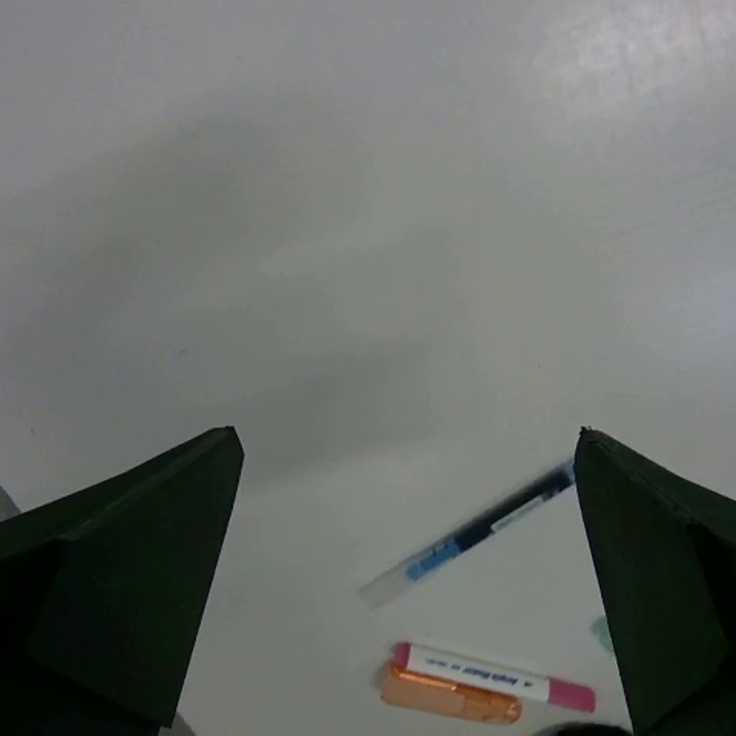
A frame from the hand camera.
Question: remaining TCP advance to the pink marker at (420, 660), in metres?
Answer: 0.011 m more.

Question: The gripper needs to line up with the pink marker at (420, 660); what side-to-side move does that take, in metres?
Answer: Probably 0.002 m right.

Question: camera to the blue pen at (411, 571) distance pls
[metres]
Answer: Depth: 0.325 m.

